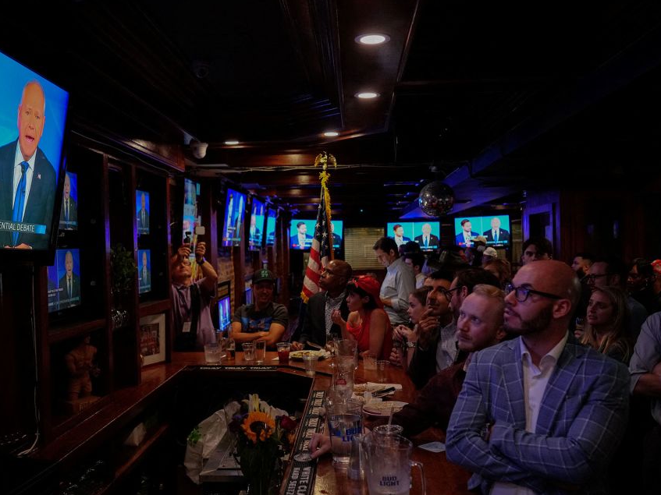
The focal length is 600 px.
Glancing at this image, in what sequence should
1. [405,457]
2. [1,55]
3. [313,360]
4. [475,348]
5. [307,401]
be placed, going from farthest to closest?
[313,360], [307,401], [475,348], [1,55], [405,457]

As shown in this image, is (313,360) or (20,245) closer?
(20,245)

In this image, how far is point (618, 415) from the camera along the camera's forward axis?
213cm

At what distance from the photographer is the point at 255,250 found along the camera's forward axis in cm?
1129

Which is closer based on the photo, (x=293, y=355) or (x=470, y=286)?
(x=470, y=286)

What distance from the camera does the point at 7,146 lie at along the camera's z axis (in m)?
2.36

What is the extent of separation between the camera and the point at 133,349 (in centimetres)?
411

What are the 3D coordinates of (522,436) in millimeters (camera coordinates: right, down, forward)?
(653, 648, 2071)

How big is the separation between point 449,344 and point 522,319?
1.63m

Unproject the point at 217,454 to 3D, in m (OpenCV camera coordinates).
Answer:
(-0.76, 1.39, 3.95)

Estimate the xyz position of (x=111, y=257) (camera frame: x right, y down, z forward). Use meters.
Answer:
(-1.44, 0.07, 3.86)

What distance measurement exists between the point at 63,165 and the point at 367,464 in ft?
6.52

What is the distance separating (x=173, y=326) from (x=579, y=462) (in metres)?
4.09

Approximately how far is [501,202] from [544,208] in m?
4.77

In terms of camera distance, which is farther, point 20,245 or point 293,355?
point 293,355

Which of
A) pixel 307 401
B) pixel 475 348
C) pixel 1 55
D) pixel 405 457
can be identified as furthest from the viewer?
pixel 307 401

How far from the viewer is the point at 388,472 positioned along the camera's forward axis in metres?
1.91

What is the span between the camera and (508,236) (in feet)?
43.5

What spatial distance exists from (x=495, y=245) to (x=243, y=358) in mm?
9512

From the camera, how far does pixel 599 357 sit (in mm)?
2242

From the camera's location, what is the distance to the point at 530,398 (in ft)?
7.49

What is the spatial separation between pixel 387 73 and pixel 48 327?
2.96 m

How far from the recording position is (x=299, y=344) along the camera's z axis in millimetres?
5302
